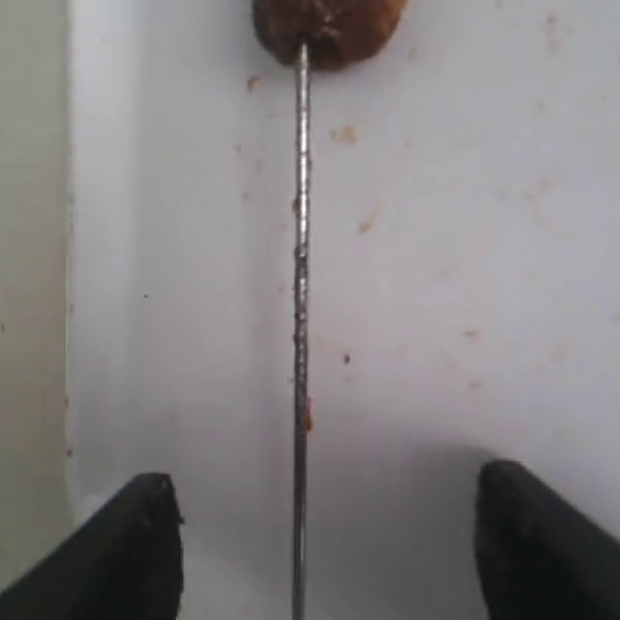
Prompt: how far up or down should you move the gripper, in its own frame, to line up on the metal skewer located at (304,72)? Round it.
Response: Shift 3 in up.

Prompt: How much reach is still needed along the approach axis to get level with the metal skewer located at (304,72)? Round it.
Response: 2 in or so.

